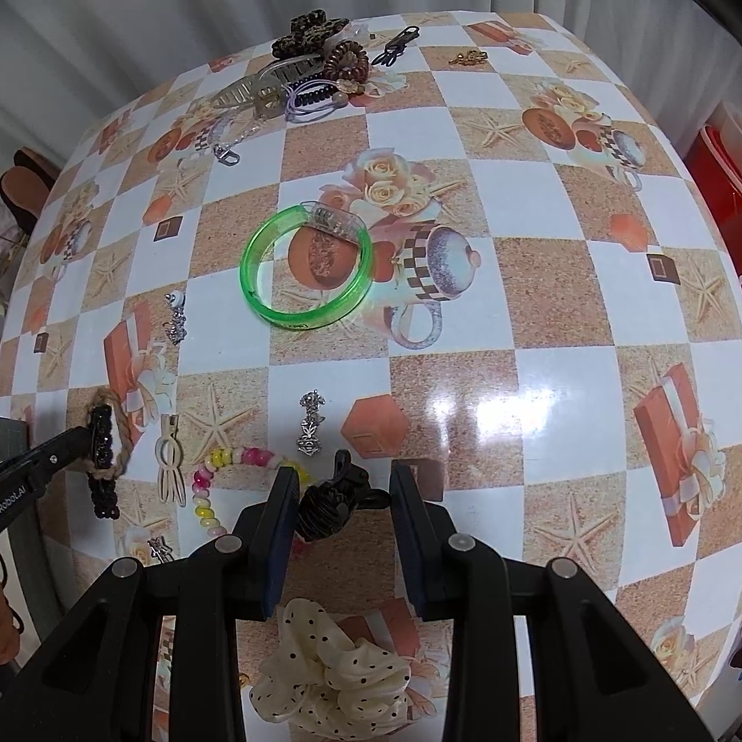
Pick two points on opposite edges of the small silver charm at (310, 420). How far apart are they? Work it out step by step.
Actual size ~ 3.3 cm
Endpoints: (308, 455), (313, 391)
Size in pixels = sqrt((313 - 308)**2 + (455 - 391)**2) = 64 px
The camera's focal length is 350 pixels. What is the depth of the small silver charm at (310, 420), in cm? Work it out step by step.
Depth = focal length * actual size / size in pixels = 350 * 3.3 / 64 = 18.0 cm
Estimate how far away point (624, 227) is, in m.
0.15
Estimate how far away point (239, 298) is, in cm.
19.8
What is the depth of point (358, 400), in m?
0.17
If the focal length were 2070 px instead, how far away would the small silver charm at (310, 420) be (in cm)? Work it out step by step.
Depth = focal length * actual size / size in pixels = 2070 * 3.3 / 64 = 106.7 cm
